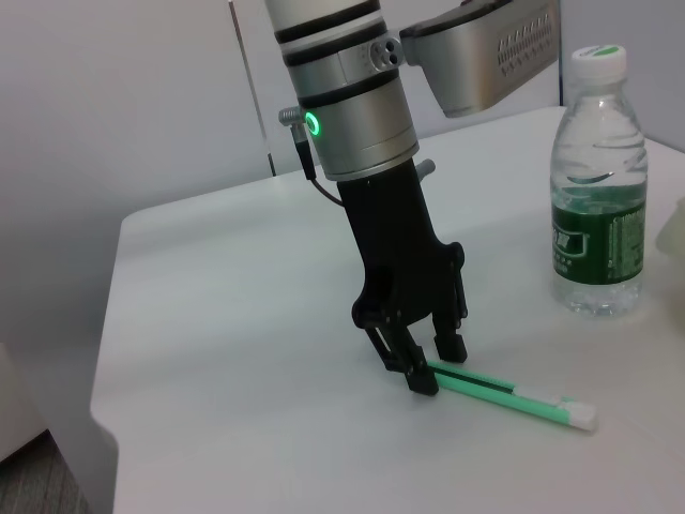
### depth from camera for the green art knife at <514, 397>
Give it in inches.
15.3

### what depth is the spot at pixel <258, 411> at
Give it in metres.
0.434

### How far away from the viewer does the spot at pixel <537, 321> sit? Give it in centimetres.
46.9

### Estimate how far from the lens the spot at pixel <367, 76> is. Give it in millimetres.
328

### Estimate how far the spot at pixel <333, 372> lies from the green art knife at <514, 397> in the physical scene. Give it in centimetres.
13.0

